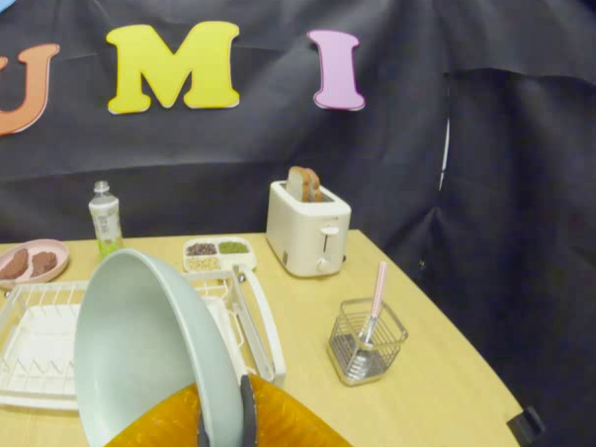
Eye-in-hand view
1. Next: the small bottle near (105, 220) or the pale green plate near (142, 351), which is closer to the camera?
the pale green plate
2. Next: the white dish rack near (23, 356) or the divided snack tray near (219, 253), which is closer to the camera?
the white dish rack
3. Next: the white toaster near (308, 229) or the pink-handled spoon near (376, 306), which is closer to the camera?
the pink-handled spoon
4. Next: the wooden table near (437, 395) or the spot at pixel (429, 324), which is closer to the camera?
the wooden table near (437, 395)
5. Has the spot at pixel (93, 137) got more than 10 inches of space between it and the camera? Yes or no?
yes
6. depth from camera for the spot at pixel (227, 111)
773 millimetres
